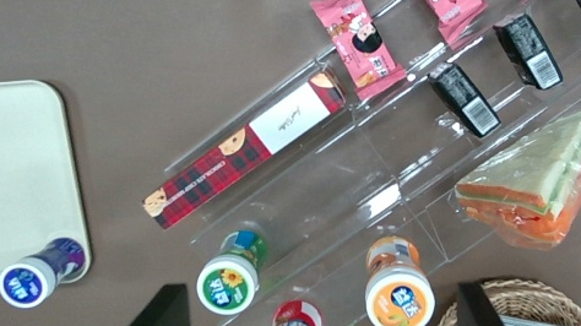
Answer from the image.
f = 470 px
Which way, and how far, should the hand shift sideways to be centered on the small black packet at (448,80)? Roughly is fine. 9 cm right
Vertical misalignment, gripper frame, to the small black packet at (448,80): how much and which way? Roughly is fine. 6 cm up
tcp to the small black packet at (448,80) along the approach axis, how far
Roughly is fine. Roughly 29 cm
